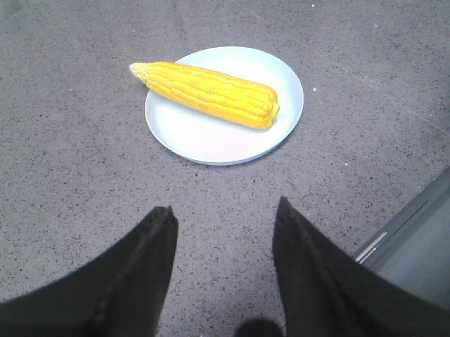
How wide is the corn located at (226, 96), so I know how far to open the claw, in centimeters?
Maybe 4 cm.
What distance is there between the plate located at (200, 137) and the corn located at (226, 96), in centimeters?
The distance is about 6 cm.
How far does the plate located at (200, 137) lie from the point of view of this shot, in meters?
Roughly 0.39 m.
